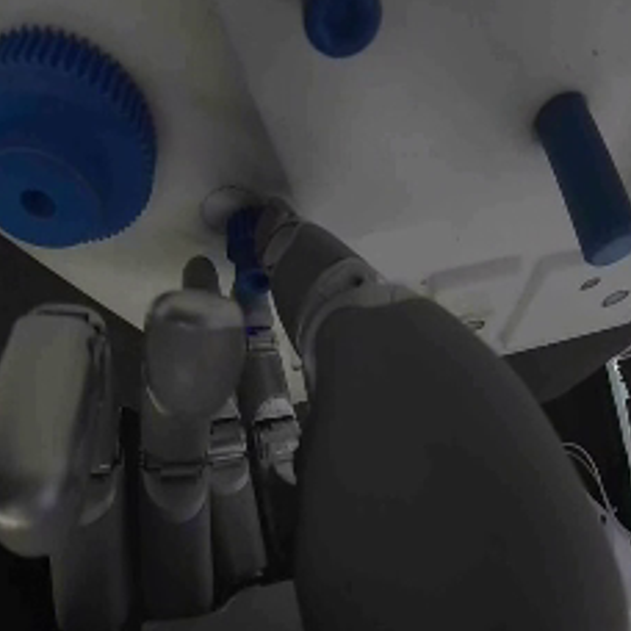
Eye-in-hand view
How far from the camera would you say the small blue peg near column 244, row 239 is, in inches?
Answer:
5.0
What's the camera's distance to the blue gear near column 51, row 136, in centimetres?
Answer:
7.3
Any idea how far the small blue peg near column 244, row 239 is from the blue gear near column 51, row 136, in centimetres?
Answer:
6.7
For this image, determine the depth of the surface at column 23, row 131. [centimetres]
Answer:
6.9
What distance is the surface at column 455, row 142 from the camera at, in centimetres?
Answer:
9.8
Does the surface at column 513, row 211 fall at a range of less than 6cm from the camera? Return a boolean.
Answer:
False
